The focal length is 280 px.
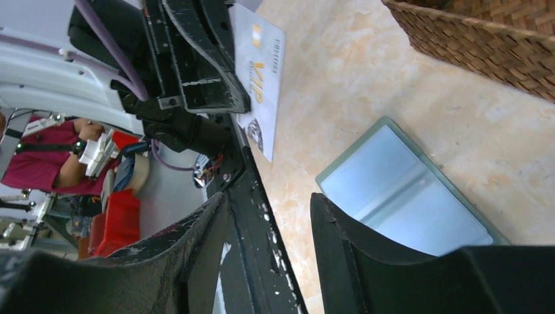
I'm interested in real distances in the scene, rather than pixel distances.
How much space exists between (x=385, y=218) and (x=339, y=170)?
7.1cm

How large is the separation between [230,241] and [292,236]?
0.116 m

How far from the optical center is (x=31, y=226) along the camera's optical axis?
8.491 feet

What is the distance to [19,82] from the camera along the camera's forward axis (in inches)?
13.75

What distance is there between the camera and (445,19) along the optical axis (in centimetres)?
19.5

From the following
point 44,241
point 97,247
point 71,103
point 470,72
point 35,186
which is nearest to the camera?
point 470,72

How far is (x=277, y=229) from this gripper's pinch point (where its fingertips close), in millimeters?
220

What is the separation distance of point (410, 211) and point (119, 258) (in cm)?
22.6

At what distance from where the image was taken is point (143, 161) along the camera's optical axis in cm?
76.6

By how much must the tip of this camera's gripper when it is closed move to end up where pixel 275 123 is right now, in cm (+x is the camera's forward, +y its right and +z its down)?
(1.7, 0.2, -4.1)

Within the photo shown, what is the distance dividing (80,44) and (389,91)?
1.041 ft

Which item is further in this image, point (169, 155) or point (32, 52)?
point (169, 155)

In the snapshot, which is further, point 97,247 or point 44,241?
point 44,241

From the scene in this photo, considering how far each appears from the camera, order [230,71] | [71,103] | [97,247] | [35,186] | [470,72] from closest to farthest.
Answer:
1. [230,71]
2. [470,72]
3. [71,103]
4. [97,247]
5. [35,186]

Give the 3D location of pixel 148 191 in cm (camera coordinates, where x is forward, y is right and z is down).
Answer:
(73.4, -33.6, 8.4)

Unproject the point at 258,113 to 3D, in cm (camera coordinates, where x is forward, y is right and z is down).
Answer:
(18.1, -1.2, -2.9)

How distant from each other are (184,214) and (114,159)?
0.967m

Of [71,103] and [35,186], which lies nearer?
[71,103]

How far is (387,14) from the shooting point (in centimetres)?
33.7

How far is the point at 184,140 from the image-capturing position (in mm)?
448

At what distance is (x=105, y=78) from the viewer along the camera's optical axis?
13.08 inches

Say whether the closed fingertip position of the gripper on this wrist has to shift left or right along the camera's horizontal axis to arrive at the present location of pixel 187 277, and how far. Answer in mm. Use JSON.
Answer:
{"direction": "left", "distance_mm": 20}

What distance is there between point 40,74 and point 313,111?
337 millimetres

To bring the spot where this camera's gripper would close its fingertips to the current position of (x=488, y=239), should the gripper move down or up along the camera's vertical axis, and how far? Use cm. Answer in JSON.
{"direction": "down", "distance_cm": 3.4}

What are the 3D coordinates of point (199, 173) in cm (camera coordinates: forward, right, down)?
(54.6, -15.0, 2.8)

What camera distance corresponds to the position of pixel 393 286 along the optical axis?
49mm

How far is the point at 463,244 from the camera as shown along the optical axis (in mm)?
206
